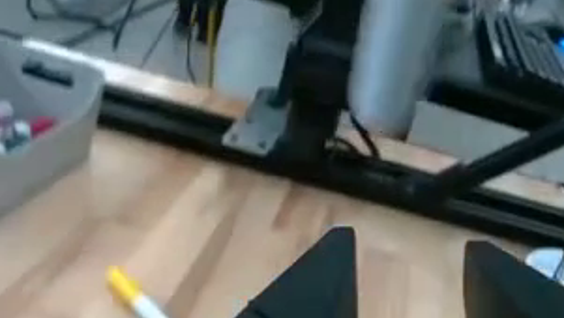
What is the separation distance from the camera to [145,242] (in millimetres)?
505

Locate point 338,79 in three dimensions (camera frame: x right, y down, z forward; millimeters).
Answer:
(55, -76, 578)

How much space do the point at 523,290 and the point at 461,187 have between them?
0.54 metres

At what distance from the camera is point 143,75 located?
2.641 feet

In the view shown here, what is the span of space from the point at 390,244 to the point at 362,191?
77 millimetres

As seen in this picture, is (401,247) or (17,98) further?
(17,98)

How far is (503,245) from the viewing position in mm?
599

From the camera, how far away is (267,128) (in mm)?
680

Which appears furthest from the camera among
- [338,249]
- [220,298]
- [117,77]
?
[117,77]

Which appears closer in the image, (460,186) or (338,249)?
(338,249)

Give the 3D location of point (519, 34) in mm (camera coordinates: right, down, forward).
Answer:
(441, -231, 1077)

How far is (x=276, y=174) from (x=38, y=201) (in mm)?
226

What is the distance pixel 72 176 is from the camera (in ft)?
1.87

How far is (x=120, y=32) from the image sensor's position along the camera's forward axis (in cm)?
341.7

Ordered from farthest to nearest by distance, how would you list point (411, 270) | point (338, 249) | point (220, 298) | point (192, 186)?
point (192, 186) → point (411, 270) → point (220, 298) → point (338, 249)

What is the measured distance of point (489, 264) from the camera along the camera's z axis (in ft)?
0.30

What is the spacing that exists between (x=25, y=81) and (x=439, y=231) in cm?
43.3

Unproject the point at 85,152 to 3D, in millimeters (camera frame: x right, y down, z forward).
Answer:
(-182, -6, 596)

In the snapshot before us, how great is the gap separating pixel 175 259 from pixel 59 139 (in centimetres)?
14.9

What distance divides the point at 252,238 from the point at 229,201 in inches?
2.36

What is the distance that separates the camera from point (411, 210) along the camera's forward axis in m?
0.62

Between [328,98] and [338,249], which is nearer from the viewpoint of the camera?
[338,249]

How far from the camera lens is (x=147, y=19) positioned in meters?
3.70
